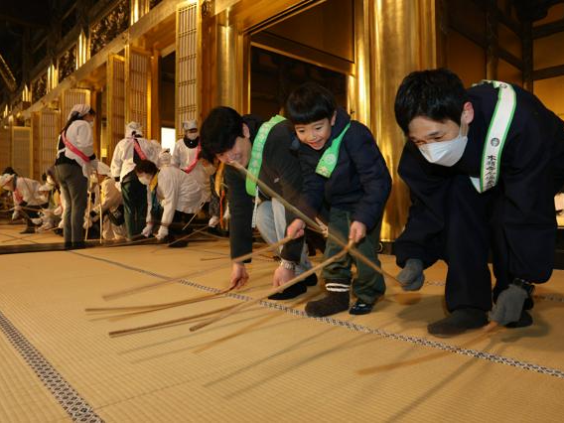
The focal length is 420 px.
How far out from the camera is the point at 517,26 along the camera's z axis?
652 centimetres

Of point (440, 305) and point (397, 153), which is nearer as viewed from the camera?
point (440, 305)

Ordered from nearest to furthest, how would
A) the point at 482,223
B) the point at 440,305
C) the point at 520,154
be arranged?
the point at 520,154 < the point at 482,223 < the point at 440,305

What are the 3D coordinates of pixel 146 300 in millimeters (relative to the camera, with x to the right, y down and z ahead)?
(-511, 335, 1595)

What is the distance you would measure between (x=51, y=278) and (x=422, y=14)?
291 cm

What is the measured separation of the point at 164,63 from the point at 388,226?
23.2 ft

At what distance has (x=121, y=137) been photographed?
630cm

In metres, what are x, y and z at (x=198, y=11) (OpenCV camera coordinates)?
(-0.94, -2.23, 4.72)

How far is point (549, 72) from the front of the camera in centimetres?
643

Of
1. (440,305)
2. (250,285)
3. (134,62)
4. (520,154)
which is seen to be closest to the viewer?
(520,154)

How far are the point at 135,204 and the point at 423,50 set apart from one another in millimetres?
2778

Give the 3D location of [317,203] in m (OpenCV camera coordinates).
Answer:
(0.12, -0.03, 1.48)

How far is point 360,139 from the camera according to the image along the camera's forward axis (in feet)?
4.47

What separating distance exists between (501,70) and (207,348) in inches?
258

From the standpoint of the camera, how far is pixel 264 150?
1597mm

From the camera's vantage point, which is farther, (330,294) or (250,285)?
(250,285)

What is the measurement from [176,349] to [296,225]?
19.7 inches

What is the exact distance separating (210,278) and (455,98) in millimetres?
1420

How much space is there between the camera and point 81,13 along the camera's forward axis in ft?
25.9

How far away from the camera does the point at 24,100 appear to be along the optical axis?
11.1 m

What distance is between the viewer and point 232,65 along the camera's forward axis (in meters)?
4.62

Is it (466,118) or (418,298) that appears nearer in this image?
(466,118)

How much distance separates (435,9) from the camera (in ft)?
9.99
